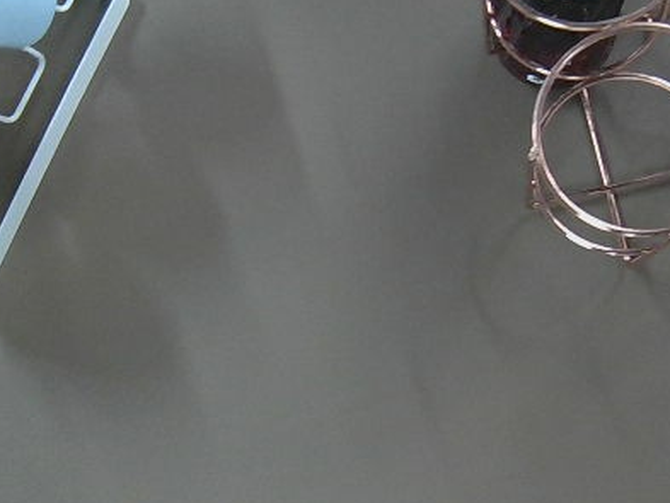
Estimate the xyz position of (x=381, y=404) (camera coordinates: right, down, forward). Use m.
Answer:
(0.025, 0.085, 0.434)

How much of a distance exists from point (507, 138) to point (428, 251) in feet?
0.248

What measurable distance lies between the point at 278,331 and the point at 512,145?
16.7 cm

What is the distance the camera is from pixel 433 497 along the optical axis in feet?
1.382

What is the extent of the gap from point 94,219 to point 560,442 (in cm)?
29.6

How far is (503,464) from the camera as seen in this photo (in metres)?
0.415

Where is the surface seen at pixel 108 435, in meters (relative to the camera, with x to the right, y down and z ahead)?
(-0.131, 0.107, 0.466)

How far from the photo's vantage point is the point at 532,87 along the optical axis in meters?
0.439

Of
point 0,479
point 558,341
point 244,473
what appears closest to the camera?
point 558,341

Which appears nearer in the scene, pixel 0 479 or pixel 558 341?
pixel 558 341

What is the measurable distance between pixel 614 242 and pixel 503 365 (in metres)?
0.090

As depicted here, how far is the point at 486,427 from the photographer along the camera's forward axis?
0.420m

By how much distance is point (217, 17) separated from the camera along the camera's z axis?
48.3cm

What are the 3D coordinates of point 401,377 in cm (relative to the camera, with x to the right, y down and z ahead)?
(3.7, 7.0, 43.3)

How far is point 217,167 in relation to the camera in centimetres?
47.2

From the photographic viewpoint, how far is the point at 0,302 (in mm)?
491

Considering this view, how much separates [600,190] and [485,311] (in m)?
0.090

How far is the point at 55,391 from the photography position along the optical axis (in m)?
0.476

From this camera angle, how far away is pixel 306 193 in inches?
18.05

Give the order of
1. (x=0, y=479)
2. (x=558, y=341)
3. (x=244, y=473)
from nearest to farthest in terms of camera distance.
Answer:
(x=558, y=341) → (x=244, y=473) → (x=0, y=479)

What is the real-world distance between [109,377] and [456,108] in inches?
9.90

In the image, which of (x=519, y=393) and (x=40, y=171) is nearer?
(x=519, y=393)
